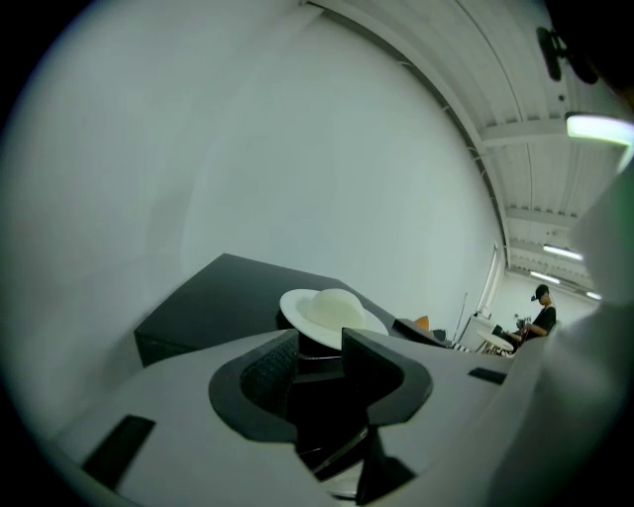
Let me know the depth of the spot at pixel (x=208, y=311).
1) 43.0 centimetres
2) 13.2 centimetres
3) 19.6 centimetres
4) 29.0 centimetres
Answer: 2) 13.2 centimetres
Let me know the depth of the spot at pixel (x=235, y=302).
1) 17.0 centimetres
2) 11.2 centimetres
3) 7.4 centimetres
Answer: 1) 17.0 centimetres
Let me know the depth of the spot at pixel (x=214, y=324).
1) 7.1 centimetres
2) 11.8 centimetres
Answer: 2) 11.8 centimetres
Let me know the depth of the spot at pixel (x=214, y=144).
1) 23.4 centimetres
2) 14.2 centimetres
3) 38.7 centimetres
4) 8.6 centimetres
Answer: 3) 38.7 centimetres
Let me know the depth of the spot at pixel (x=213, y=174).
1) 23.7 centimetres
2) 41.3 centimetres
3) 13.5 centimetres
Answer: 2) 41.3 centimetres
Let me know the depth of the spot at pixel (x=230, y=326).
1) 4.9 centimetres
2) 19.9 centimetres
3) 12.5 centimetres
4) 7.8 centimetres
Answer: 3) 12.5 centimetres
